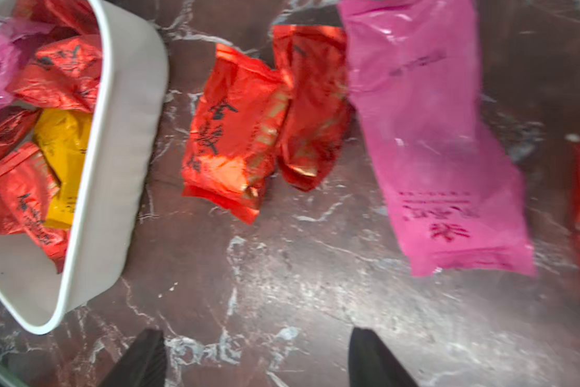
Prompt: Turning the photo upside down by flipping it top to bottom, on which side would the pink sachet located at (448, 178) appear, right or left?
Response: Right

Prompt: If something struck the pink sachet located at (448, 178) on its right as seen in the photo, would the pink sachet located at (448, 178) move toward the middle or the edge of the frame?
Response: The middle

